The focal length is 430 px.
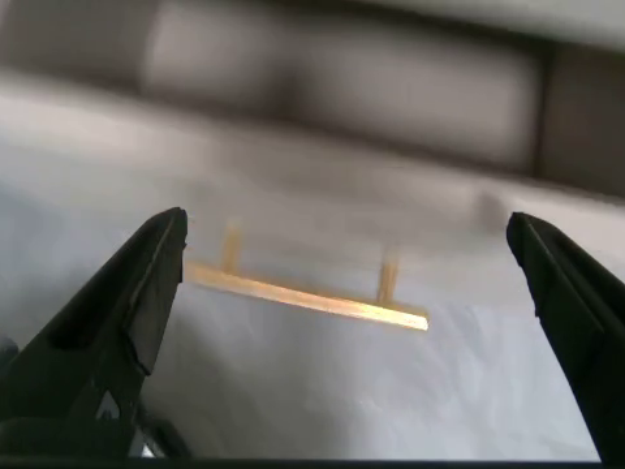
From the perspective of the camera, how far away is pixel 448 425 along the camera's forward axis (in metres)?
0.630

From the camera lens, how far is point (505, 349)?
66.4 centimetres

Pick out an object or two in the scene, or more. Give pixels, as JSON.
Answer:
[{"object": "handle", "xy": [307, 300]}]

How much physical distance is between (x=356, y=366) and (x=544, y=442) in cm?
30.3

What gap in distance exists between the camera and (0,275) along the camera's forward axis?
685 millimetres

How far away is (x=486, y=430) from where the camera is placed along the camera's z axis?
630mm

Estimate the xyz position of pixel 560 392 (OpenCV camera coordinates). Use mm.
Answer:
(388, 248, 660)

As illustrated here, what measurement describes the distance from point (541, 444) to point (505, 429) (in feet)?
0.189

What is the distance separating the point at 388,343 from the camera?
2.157 ft

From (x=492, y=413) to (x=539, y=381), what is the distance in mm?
93

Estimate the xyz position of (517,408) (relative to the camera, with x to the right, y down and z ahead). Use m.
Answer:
(0.310, 0.263, 0.639)

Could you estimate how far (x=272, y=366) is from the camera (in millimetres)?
648

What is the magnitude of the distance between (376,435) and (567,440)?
0.289 m

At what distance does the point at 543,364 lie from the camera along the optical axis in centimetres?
66.3

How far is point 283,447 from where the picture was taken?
62.8cm
